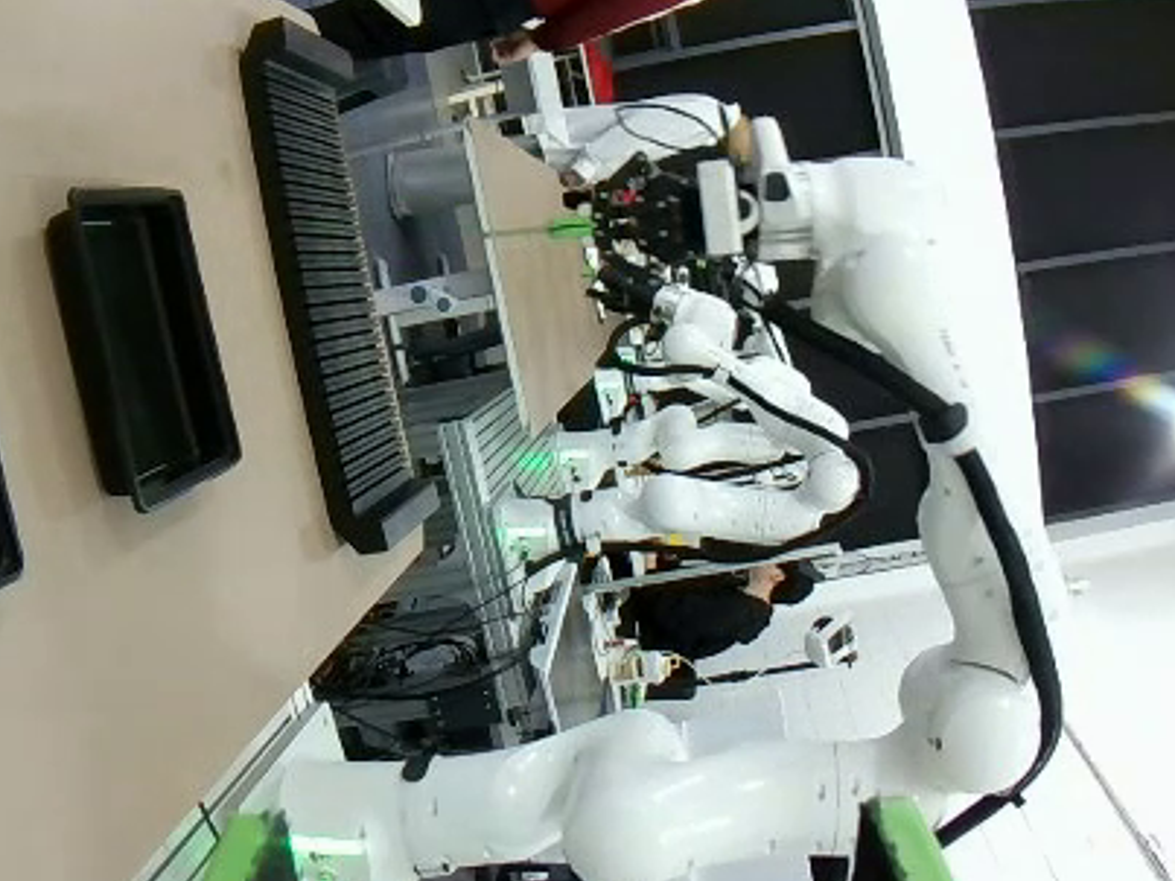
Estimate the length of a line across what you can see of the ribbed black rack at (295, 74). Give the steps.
True size ≈ 49.0 cm
Opposite edges: (285, 25), (387, 546)
Size in pixels = sqrt((387 - 285)^2 + (546 - 25)^2) = 531 px
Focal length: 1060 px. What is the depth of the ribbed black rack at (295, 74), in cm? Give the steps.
Distance from the camera = focal length * true size / size in pixels = 1060 * 49.0 / 531 = 97.8 cm
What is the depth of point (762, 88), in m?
4.88
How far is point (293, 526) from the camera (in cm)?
91.5
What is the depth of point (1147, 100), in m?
4.52
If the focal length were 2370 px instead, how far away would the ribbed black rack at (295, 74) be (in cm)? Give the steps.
Distance from the camera = focal length * true size / size in pixels = 2370 * 49.0 / 531 = 218.7 cm
